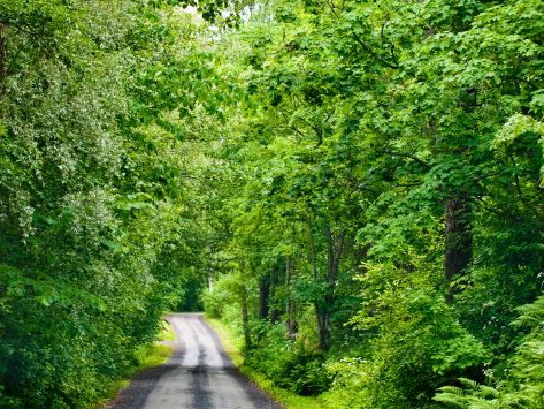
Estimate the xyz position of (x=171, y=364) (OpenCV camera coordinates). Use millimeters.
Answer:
(-5006, 7828, 32627)

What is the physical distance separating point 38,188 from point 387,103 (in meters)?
6.23

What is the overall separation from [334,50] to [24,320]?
7.05 metres

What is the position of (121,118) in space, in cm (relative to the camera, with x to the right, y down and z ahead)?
(-237, -135, 1008)

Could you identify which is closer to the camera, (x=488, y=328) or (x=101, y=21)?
(x=101, y=21)

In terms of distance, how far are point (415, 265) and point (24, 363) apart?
323 inches

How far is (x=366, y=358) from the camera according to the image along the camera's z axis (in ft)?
49.2

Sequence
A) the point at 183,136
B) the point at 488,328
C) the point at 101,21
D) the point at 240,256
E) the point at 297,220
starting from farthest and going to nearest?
the point at 240,256
the point at 297,220
the point at 183,136
the point at 488,328
the point at 101,21

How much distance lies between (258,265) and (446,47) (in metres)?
18.4

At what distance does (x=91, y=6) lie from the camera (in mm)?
9314

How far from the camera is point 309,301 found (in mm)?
22185

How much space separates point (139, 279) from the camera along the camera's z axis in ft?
40.1

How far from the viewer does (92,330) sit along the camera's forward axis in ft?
37.9

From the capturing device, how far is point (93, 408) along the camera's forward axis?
1671 cm

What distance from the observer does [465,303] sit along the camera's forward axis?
1131 cm

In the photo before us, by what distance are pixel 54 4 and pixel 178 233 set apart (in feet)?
35.7

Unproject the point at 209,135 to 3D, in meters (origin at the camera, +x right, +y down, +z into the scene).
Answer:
(-2.13, -2.34, 21.98)

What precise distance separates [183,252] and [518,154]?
50.9 feet

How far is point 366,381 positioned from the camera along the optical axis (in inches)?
472

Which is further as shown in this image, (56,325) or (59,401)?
(59,401)

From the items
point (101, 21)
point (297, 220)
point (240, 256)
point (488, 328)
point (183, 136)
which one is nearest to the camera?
point (101, 21)

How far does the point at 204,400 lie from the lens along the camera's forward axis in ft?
62.8

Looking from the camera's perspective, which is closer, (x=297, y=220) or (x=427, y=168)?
(x=427, y=168)
